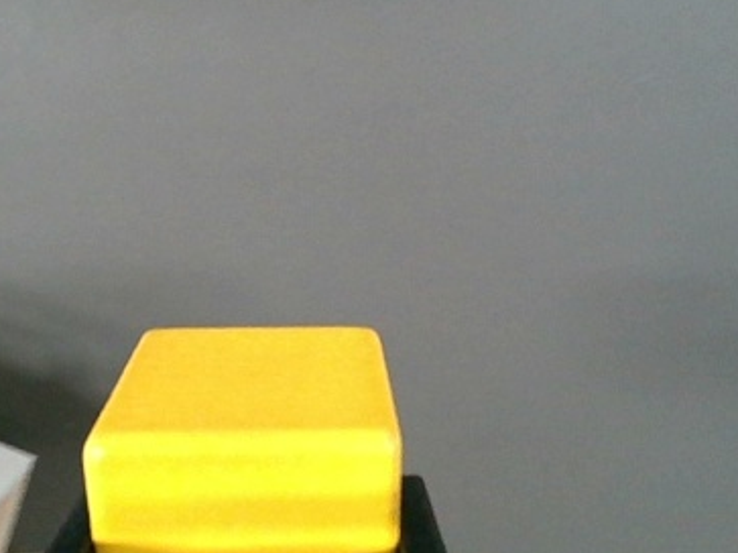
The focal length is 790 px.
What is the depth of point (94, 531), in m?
0.135
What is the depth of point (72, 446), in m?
0.560
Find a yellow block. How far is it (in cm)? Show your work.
Position in the image: (242, 448)
Edges: (90, 510), (397, 510)
Size in pixels = 397 − 90 = 307 px
Actual size ≈ 5.1 cm
Depth = focal length × actual size ÷ size in pixels = 790 × 5.1 ÷ 307 = 13.1 cm
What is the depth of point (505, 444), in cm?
52.4
